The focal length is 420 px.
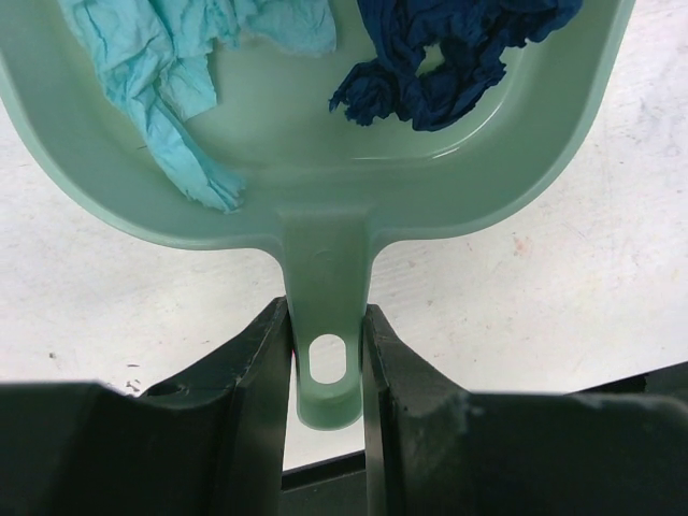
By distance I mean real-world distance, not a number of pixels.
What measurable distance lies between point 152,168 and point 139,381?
0.487 ft

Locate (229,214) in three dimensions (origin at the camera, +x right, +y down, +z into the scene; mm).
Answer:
(-33, -14, 124)

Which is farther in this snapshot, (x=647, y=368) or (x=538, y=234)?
(x=647, y=368)

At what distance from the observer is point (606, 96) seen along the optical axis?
173 millimetres

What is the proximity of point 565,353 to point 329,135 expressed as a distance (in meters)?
0.20

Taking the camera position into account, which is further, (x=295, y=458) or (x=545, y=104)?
(x=295, y=458)

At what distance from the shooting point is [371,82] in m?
0.12

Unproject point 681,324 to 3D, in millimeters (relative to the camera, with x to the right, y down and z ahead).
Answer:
(202, 36, 248)

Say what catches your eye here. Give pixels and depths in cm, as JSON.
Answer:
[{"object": "dustpan", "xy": [324, 230], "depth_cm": 12.0}]

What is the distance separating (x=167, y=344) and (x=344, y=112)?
15.5 cm

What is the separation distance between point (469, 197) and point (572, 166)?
9.6 centimetres

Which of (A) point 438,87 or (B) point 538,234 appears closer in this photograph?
(A) point 438,87

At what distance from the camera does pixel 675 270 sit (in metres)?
0.23

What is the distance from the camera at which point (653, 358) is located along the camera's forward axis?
0.26m

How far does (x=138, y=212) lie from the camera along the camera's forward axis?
0.11m

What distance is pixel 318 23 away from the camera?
10.9 centimetres

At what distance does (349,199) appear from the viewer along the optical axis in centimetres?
12.6

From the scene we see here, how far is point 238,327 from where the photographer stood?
0.22m
